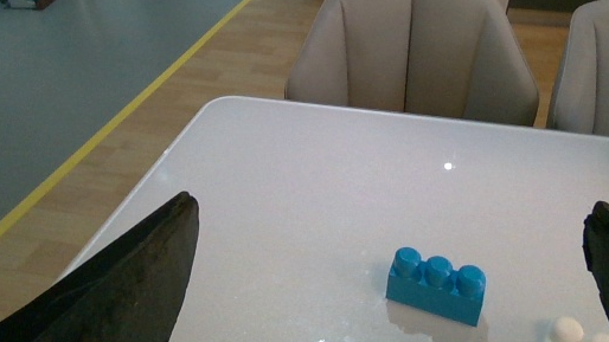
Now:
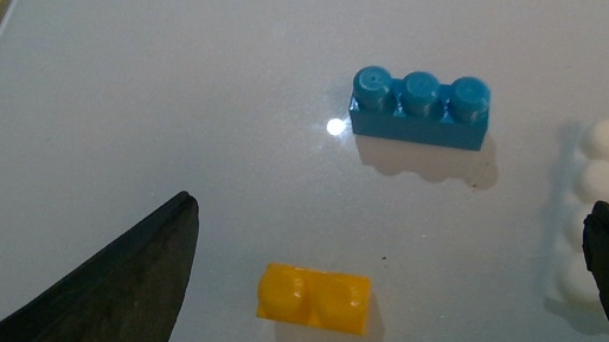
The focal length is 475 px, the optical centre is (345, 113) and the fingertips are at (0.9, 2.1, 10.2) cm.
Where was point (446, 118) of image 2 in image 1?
[454, 292]
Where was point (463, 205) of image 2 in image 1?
out of view
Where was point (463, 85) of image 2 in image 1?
[467, 269]
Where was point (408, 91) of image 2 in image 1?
[431, 266]
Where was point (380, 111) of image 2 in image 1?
[410, 279]
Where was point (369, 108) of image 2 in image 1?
[402, 275]
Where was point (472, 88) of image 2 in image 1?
[473, 271]
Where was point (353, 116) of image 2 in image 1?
[390, 282]
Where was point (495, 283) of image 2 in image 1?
out of view
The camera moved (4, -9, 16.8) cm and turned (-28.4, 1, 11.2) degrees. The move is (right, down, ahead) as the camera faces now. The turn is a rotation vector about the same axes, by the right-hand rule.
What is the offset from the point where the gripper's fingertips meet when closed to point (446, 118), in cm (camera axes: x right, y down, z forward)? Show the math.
In image 1: (454, 292)
Lens distortion: small
Corrected for the turn = (454, 292) rotated by (28.4, -1, -11.2) degrees = (449, 27)
Disparity in y = 27 - 118 = -91 px
Pixels from centre = 27 - 113 = -86 px
Depth = (focal length * move down - pixels from centre * move ahead) / disparity = (475 * (-9) - (-86) * 16.8) / (-91) = (-4275 - (-1444.8)) / (-91) = -2830.2 / (-91) = 31.1 cm
Right of the camera = (x - centre x) * depth / focal length = (446 - 345) * 31.1 / 475 = 6.6 cm
Down from the camera = (y - centre y) * depth / focal length = (118 - 113) * 31.1 / 475 = 0.3 cm
Offset = (right, down, depth) - fingertips = (6.6, 0.3, 31.1) - (0.9, 2.1, 10.2) = (5.7, -1.8, 20.9) cm
Would closing now pinch that exact spot? no
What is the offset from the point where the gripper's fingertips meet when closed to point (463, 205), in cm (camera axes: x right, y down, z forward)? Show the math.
In image 1: out of view, so can't triangulate
Estimated depth: about 32.9 cm
Right of the camera = (x - centre x) * depth / focal length = (463 - 345) * 32.9 / 475 = 8.2 cm
Down from the camera = (y - centre y) * depth / focal length = (205 - 113) * 32.9 / 475 = 6.4 cm
Offset = (right, down, depth) - fingertips = (8.2, 6.4, 32.9) - (0.9, 2.1, 10.2) = (7.3, 4.3, 22.7) cm
Would closing now pinch that exact spot? no
